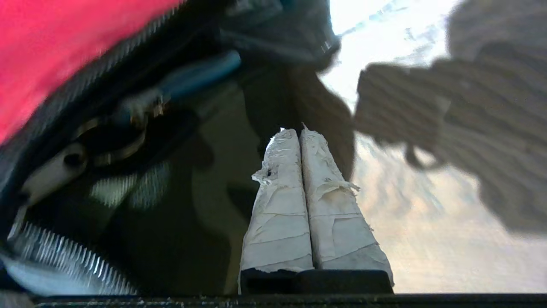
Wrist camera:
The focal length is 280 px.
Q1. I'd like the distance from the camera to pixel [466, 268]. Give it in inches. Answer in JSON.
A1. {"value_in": 9.2}

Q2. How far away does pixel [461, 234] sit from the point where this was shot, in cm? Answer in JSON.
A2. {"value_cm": 22.0}

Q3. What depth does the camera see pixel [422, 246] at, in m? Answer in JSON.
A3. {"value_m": 0.240}

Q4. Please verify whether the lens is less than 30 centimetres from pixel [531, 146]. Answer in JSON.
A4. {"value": true}

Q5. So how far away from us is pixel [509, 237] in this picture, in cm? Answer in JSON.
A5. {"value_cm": 20.5}

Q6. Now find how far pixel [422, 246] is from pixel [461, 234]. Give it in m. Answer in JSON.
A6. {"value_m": 0.033}

